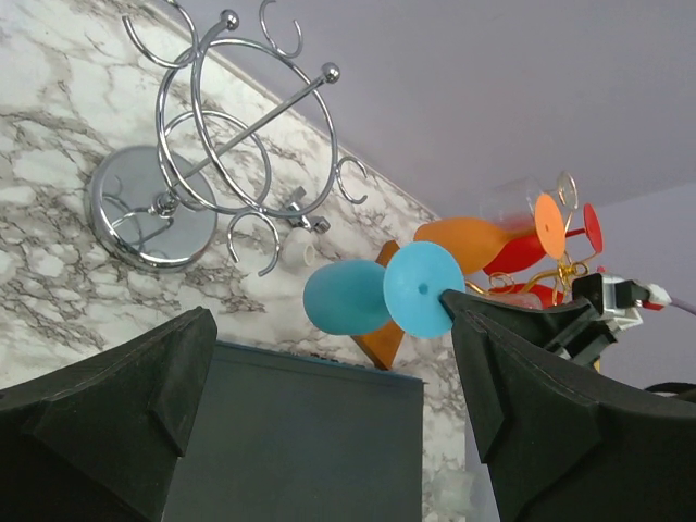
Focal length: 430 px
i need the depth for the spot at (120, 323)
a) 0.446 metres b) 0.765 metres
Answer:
a
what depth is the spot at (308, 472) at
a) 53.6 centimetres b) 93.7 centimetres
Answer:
a
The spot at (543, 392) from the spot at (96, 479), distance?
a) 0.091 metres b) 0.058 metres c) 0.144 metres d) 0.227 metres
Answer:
a
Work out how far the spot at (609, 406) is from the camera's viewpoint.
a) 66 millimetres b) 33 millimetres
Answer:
a
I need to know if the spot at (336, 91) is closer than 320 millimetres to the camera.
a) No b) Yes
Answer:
a
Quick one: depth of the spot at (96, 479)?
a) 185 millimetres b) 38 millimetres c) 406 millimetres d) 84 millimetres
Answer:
d
